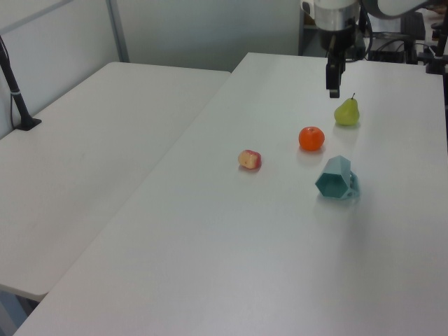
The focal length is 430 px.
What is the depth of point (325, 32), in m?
0.868
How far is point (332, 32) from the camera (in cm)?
87.3
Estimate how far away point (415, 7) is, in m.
0.713
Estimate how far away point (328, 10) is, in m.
0.814
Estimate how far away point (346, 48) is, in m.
0.883
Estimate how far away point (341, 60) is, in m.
0.916
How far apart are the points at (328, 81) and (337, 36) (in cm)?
9.4
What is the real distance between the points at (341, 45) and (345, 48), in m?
0.012
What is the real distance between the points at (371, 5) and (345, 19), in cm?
10.8
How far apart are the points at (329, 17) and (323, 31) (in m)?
0.047
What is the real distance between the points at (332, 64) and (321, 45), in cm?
4.9
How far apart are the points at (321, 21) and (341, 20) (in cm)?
4.0
